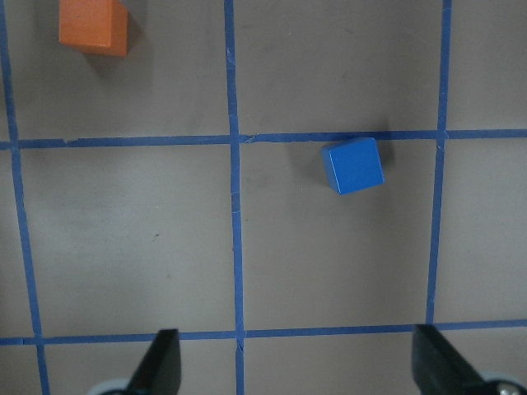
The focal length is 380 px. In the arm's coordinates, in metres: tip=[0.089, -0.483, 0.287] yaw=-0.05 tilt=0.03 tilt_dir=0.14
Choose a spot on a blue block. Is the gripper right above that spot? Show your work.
Blue block: at (352, 162)
Spot straight below the gripper: (268, 220)
Error right in the picture ~ 0.085 m
Error up in the picture ~ 0.067 m
Picture right, in the arm's axes = (cos(yaw), sin(yaw)) = (cos(-0.05), sin(-0.05)) = (0.999, -0.050)
Picture up, in the arm's axes = (-sin(yaw), cos(yaw)) = (0.050, 0.999)
Move = error right * picture right + error up * picture up = 0.085 * (0.999, -0.050) + 0.067 * (0.050, 0.999) = (0.088, 0.063) m
Goal = tip + move = (0.089, -0.483) + (0.088, 0.063) = (0.177, -0.420) m
Distance to move = sqrt(0.088**2 + 0.063**2) = 0.108 m
Lined up (within 0.02 m)? 0.108 >= 0.02, so no
